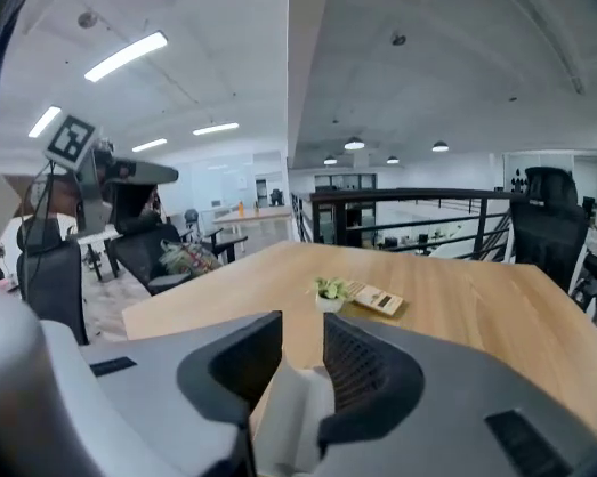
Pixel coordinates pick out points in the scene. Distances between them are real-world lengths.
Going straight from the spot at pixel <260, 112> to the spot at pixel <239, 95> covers 0.76 m.
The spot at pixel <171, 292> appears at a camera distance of 0.47 m.
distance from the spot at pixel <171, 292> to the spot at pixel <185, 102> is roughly 4.67 m
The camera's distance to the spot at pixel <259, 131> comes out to 4.12 m.
